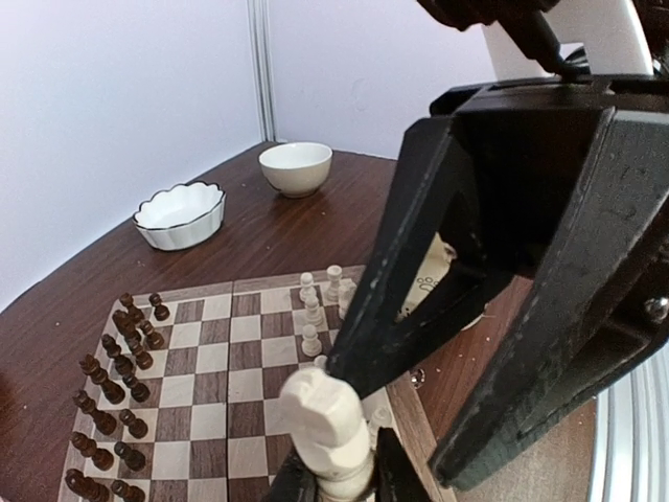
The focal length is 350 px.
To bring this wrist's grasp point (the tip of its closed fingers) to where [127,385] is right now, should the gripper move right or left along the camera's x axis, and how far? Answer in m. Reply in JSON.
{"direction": "left", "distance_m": 0.171}

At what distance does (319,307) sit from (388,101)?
1.733 feet

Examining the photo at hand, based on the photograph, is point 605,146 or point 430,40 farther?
point 430,40

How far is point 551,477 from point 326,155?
523mm

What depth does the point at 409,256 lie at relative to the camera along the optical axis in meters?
0.090

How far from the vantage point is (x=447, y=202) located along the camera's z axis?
95 mm

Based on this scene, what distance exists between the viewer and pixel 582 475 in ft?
0.641

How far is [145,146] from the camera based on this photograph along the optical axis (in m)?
0.558

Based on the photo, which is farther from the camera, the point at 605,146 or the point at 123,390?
the point at 123,390

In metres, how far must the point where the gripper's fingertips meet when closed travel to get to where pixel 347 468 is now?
0.030

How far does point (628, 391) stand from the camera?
0.800 feet

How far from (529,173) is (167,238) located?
0.444 meters

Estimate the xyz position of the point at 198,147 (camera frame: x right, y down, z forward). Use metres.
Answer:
(-0.308, -0.239, 0.672)

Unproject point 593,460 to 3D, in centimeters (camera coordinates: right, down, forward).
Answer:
(20.0, 16.0, 20.2)

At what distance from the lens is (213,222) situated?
0.463 m

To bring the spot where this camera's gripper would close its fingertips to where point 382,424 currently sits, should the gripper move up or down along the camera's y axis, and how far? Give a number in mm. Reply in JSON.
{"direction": "down", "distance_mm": 62}

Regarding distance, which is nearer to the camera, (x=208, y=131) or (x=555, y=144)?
(x=555, y=144)

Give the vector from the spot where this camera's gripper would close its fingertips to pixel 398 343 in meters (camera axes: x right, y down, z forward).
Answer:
(0.014, -0.030, 0.003)

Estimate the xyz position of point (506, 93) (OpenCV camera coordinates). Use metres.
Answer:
(0.049, -0.051, 0.091)

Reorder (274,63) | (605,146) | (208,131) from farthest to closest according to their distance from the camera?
(274,63)
(208,131)
(605,146)

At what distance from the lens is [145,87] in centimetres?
51.4

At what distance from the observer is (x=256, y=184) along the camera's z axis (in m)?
0.610

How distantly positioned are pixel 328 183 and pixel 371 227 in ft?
0.523

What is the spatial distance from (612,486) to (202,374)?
1.138 ft

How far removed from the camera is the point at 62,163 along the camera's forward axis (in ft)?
1.372

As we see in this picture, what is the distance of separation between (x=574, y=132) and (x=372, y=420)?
0.221 metres

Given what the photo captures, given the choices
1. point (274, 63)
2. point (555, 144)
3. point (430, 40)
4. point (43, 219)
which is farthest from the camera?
point (274, 63)
